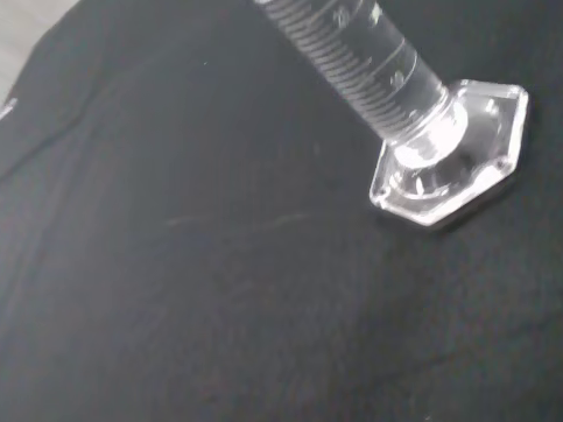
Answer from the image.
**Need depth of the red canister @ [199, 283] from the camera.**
not in view

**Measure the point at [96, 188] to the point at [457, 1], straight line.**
10.6 inches

